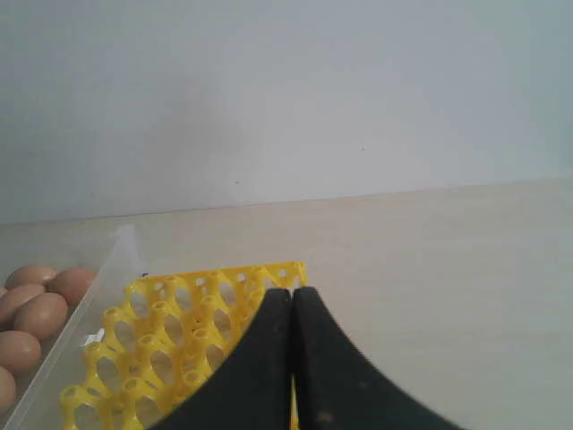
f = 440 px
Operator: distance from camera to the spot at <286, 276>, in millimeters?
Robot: around 481 mm
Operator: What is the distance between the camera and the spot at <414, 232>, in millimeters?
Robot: around 594 mm
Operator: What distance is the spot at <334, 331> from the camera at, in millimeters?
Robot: around 91 mm
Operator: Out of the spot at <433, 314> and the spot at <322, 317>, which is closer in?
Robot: the spot at <322, 317>
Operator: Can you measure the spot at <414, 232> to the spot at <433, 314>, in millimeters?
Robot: around 166 mm
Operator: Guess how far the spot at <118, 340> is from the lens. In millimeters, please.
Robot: around 418 mm
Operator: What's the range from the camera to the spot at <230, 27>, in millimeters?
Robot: around 610 mm
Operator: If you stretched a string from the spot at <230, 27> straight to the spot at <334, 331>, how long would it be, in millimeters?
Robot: around 588 mm
